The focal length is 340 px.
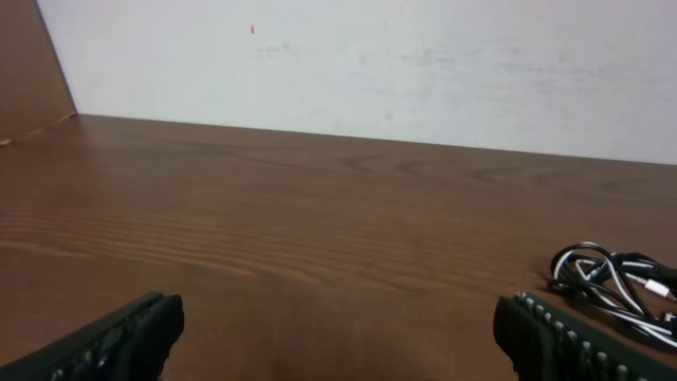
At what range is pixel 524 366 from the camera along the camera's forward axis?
8.5cm

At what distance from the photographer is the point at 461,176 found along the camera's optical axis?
509mm

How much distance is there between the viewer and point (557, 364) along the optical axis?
2.85 inches

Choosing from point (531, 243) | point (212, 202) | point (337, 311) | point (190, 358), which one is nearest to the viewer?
point (190, 358)

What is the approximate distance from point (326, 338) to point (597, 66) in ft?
1.844

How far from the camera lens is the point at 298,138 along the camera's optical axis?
59.1 cm

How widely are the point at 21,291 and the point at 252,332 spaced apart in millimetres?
205

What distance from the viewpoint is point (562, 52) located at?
1.679ft

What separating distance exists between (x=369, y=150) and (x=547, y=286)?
31.9 cm

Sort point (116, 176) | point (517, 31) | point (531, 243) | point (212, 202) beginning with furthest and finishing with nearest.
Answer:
point (517, 31) > point (116, 176) > point (212, 202) > point (531, 243)

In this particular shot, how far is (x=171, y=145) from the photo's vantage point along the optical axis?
54.1cm

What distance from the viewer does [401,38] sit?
521 millimetres

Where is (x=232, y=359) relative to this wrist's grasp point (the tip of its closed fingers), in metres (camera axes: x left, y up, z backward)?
(0.079, -0.090, -0.156)

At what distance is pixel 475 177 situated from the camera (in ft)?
1.667

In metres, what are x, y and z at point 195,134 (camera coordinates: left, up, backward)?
(0.245, 0.095, -0.576)

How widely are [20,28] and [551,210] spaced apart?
822mm

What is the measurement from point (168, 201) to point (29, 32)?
1.338ft

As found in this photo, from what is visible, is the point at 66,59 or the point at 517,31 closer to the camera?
the point at 517,31

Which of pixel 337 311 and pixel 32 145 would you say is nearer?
pixel 337 311

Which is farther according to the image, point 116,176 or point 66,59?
point 66,59

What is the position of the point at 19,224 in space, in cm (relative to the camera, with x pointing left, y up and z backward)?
(34.3, -3.6, -36.3)

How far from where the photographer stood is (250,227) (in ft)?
1.250

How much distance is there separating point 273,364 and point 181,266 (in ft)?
0.458

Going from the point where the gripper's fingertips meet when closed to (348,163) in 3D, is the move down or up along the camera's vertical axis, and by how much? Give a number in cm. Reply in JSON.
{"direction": "up", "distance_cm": 7.5}

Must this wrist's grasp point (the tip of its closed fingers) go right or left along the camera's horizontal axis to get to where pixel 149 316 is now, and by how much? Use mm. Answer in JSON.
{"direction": "left", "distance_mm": 45}

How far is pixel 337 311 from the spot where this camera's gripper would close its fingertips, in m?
0.209

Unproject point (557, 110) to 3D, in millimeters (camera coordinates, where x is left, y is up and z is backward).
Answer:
(-354, 131, -555)
